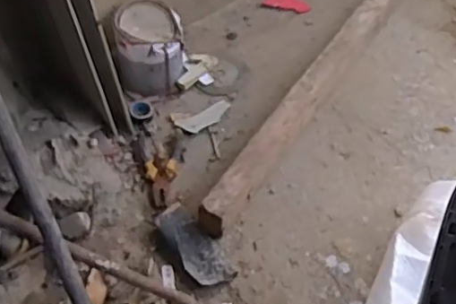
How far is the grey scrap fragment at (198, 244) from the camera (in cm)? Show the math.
Edge pixels: (167, 207), (220, 283)
Real size ≈ 13.4 cm
Size in the image = sqrt((220 - 167)^2 + (283 - 207)^2) = 93 px
Focal length ≈ 590 px
Depth = focal length * real size / size in the image = 590 * 13.4 / 93 = 85.0 cm
